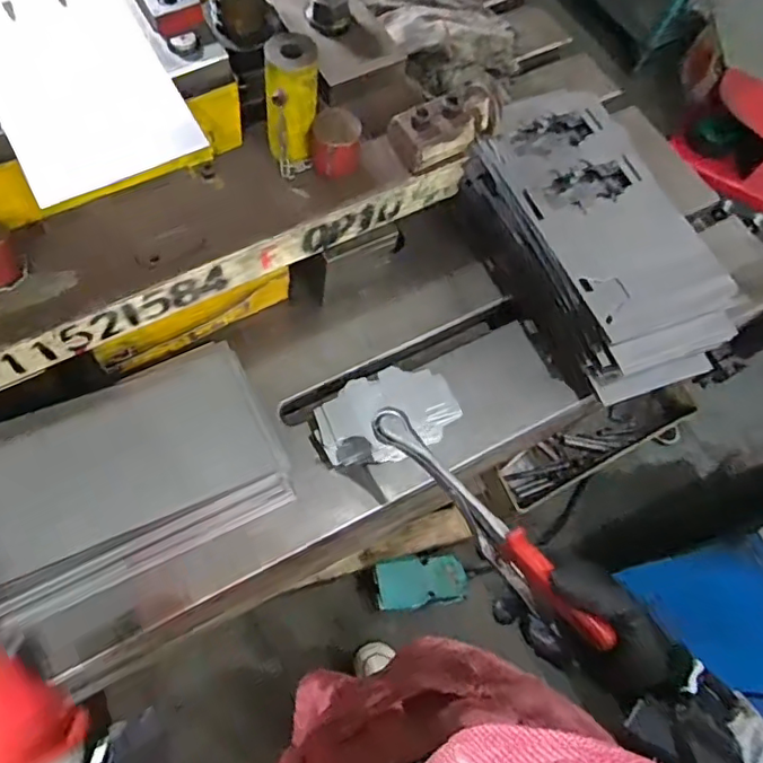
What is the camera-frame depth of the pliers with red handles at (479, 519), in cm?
45.8
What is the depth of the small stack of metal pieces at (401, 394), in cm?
57.4
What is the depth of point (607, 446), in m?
0.822
